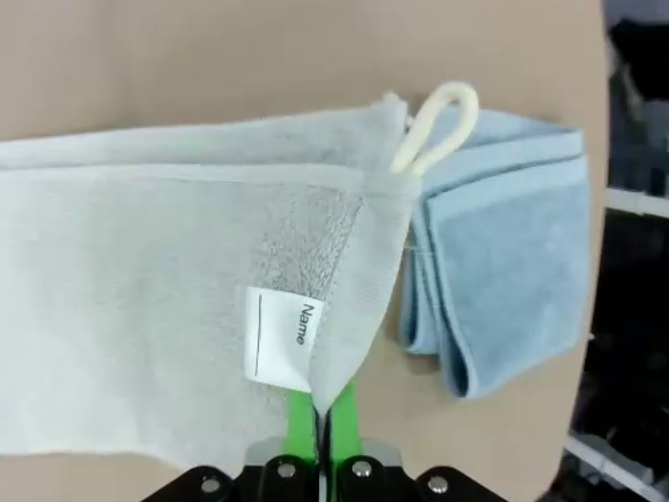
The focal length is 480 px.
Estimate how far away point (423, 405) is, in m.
0.37
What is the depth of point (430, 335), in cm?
33.2
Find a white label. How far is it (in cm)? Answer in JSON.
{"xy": [282, 321], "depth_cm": 13.3}
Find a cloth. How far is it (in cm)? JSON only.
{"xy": [496, 275], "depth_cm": 33.6}
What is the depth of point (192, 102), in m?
0.25
